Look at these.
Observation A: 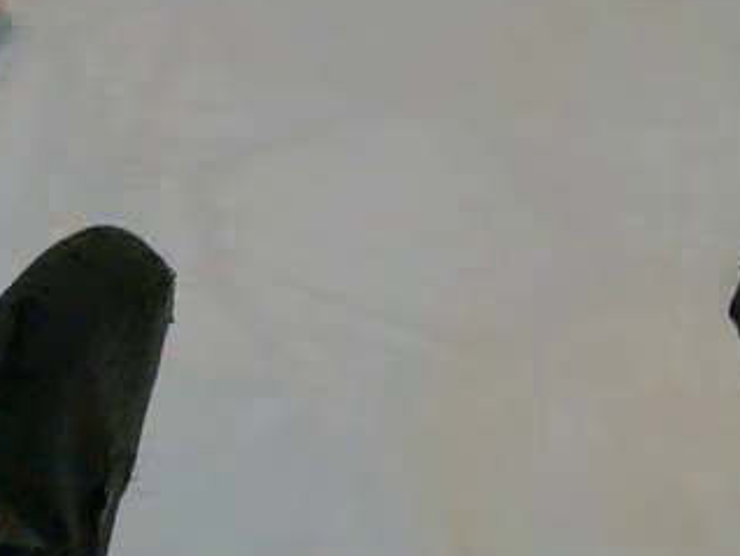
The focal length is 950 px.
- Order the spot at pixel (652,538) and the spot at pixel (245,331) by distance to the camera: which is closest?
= spot at pixel (652,538)
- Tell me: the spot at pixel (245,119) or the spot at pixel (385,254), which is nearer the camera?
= spot at pixel (385,254)
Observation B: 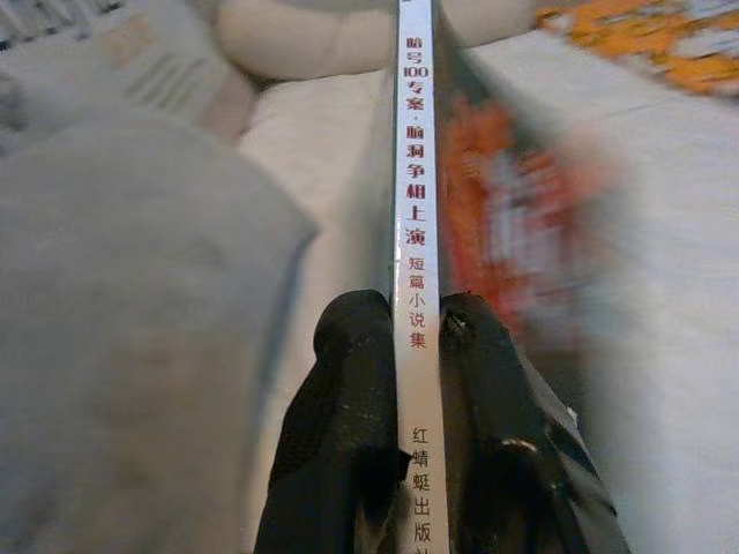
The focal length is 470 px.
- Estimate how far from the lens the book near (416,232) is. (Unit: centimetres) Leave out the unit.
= 9.8
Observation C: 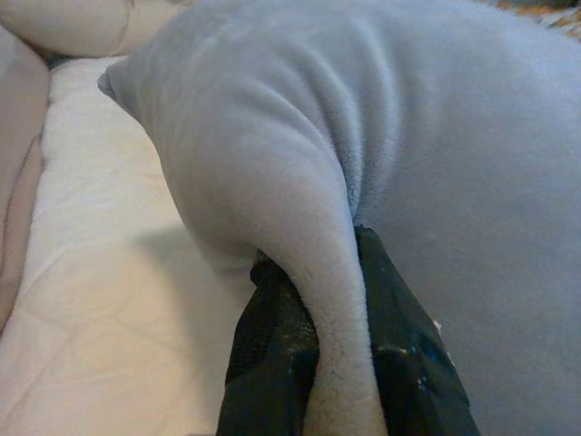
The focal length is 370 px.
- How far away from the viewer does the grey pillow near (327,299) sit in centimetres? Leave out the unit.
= 6.2
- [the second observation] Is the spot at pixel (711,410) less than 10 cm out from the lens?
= nope
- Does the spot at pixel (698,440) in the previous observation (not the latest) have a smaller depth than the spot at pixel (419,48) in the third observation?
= nope
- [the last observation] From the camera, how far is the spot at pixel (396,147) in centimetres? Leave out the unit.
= 10.3
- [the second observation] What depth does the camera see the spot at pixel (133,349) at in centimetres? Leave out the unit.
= 25.5
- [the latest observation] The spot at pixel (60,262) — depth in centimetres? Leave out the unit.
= 38.1
